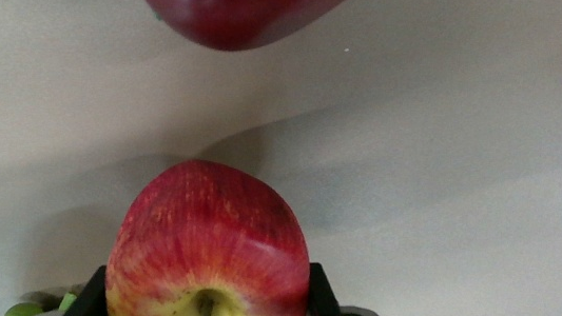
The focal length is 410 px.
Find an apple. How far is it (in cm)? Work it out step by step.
Location: (207, 274)
Endpoints: (108, 265), (308, 269)
Apparent size = √((308 - 108)² + (269 - 265)²) = 200 px
Real size ≈ 6.6 cm
Distance from the camera = focal length · real size / apparent size = 410 · 6.6 / 200 = 13.5 cm
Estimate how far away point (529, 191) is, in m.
0.19
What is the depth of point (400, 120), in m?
0.16
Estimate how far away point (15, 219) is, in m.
0.19
